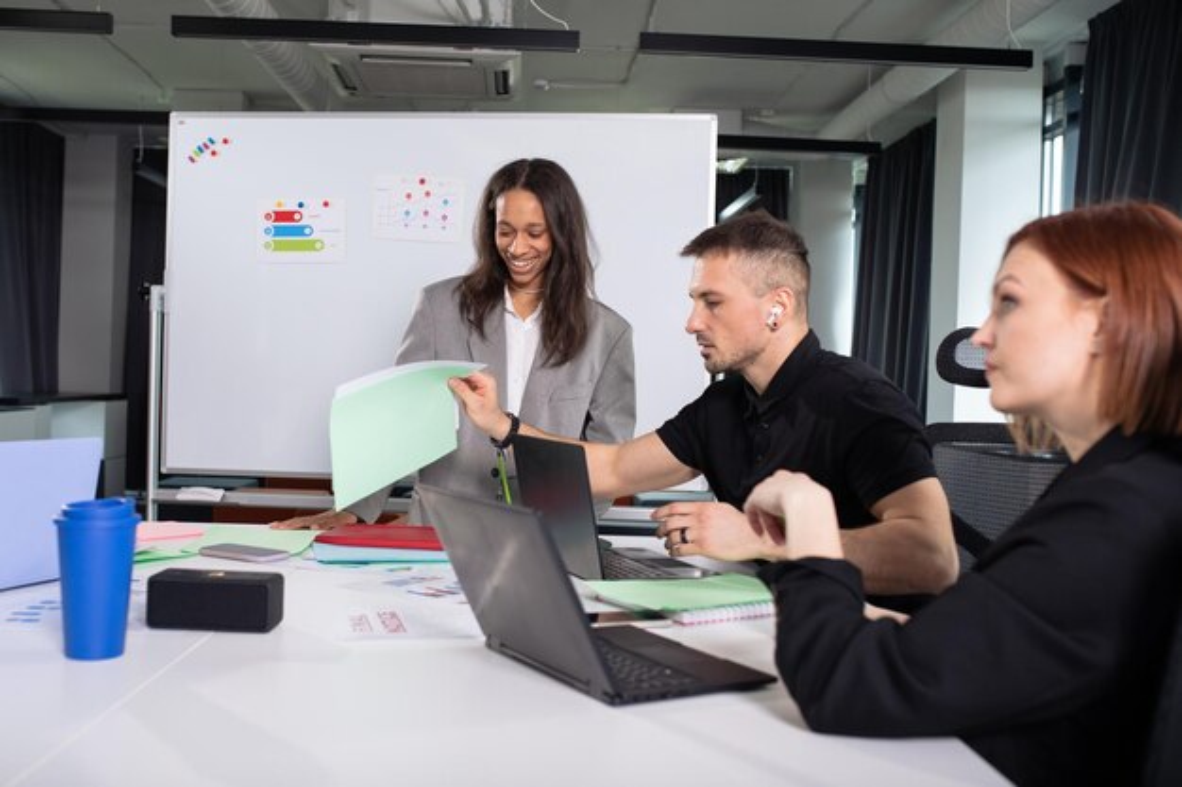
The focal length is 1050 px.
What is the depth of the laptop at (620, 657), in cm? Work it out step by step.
Endpoints: (421, 489), (719, 691)
Real span ≈ 37.2 cm
Span in pixels = √((719 - 421)² + (691 - 489)²) = 360 px
Depth = focal length × real span / span in pixels = 1050 × 37.2 / 360 = 108.5 cm
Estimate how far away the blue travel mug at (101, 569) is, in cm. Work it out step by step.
Endpoints: (96, 498), (96, 660)
Real span ≈ 17.6 cm
Span in pixels = 660 - 498 = 162 px
Depth = focal length × real span / span in pixels = 1050 × 17.6 / 162 = 114.1 cm
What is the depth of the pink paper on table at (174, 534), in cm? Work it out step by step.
Endpoints: (135, 535), (204, 530)
Real span ≈ 12.7 cm
Span in pixels = √((204 - 135)² + (535 - 530)²) = 69 px
Depth = focal length × real span / span in pixels = 1050 × 12.7 / 69 = 193.3 cm
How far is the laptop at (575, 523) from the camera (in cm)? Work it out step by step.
Endpoints: (517, 436), (661, 578)
Real span ≈ 31.6 cm
Span in pixels = √((661 - 517)² + (578 - 436)²) = 202 px
Depth = focal length × real span / span in pixels = 1050 × 31.6 / 202 = 164.3 cm
